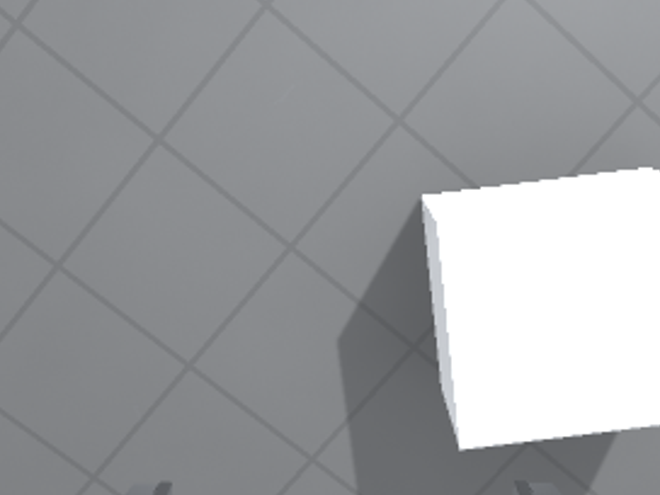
How far away does the block seen at (573, 306) sit from the point where this was shot, in mm? No need to be exact.

Its depth is about 144 mm.

What distance separates the point at (178, 479) from the camera, in mm? No need to be exact.

Its depth is about 187 mm.

what is distance of the point at (243, 171) to the camera
Measure in mm. No need to be exact.

Estimated at 171 mm.

